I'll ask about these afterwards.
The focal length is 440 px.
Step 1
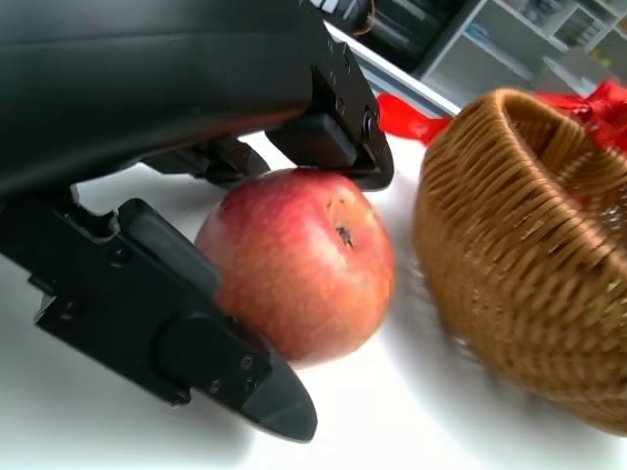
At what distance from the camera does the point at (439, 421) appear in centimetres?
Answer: 19.5 centimeters
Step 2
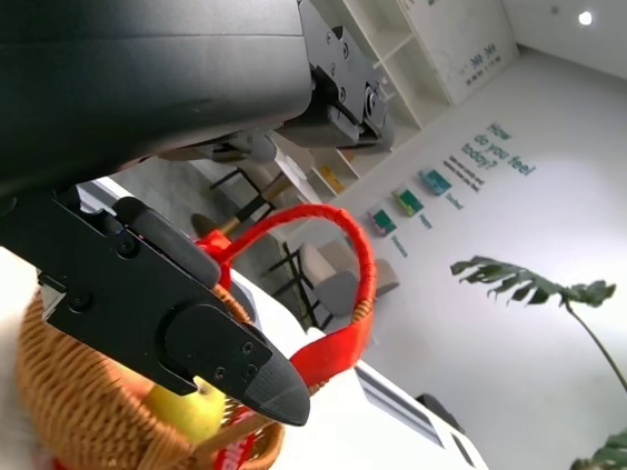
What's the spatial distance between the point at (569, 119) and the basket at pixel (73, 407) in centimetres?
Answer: 371.1 centimeters
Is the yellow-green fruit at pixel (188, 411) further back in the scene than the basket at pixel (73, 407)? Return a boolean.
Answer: true
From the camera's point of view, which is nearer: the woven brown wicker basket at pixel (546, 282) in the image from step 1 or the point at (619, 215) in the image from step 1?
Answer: the woven brown wicker basket at pixel (546, 282) in the image from step 1
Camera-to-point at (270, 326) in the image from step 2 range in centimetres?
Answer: 63.3 centimeters
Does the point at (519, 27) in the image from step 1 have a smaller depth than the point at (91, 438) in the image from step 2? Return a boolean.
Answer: false
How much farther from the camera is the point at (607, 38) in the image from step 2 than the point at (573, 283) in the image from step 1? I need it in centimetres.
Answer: 275.6 centimeters
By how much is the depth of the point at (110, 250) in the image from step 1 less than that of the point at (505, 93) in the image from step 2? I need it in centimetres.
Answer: 363.0 centimeters
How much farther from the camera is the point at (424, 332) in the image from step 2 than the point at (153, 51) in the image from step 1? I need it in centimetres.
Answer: 291.2 centimeters
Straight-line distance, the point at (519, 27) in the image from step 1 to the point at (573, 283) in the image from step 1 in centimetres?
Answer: 381.1 centimeters
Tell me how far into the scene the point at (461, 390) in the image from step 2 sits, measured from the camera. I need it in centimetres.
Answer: 262.5 centimeters
